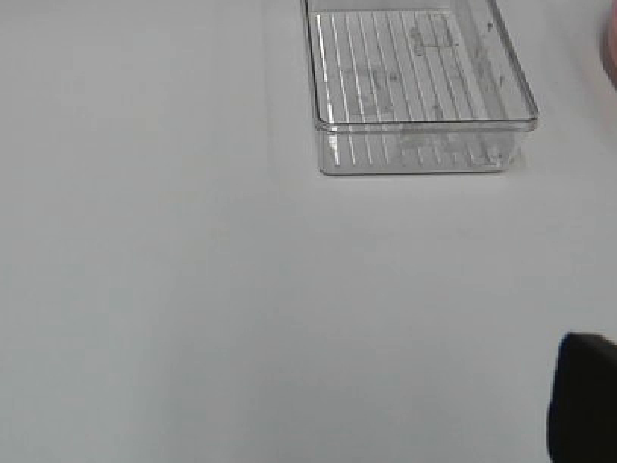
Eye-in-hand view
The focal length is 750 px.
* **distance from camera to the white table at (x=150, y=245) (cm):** 44.0
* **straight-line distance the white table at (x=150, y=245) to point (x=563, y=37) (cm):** 35.7
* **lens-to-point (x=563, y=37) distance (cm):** 58.3
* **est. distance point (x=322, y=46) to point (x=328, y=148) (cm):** 12.3
